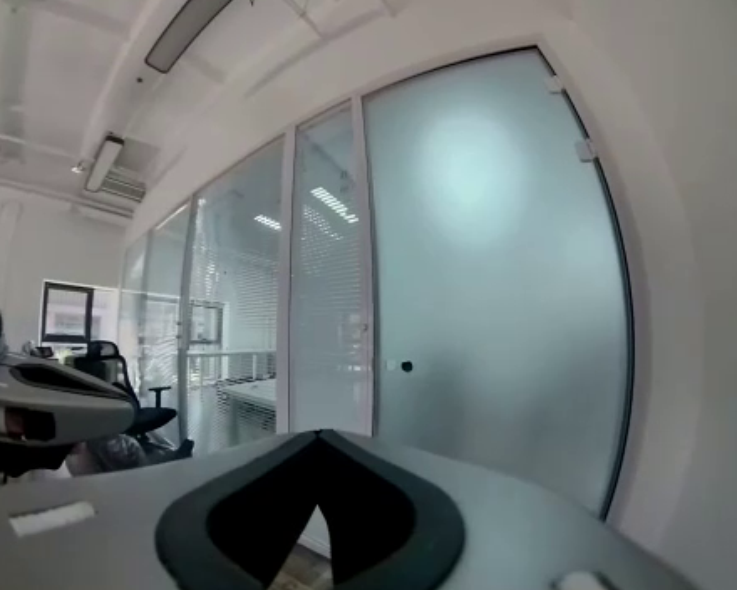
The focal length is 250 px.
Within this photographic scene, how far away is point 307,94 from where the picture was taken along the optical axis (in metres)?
1.238

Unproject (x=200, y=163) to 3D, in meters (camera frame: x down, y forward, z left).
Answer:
(-1.137, 1.703, 1.361)

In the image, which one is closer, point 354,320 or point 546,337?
point 546,337

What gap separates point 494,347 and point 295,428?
0.865 meters

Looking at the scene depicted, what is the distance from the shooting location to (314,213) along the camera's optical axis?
110.4 cm

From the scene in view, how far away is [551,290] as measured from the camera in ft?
2.318

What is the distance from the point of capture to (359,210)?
1.001 metres

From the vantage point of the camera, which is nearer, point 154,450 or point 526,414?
point 526,414

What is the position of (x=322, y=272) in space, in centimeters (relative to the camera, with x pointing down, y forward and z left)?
(-9.7, 104.6, 19.1)

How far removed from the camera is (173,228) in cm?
176.9

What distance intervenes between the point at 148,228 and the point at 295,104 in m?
2.195

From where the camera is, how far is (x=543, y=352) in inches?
27.29

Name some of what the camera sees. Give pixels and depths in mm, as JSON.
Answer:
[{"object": "door", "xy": [496, 275], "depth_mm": 784}]

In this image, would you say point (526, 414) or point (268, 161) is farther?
point (268, 161)

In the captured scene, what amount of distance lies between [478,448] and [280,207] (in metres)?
1.324

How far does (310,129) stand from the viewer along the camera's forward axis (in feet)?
3.896

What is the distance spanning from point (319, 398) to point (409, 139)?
3.688ft

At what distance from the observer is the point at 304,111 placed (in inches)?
48.25
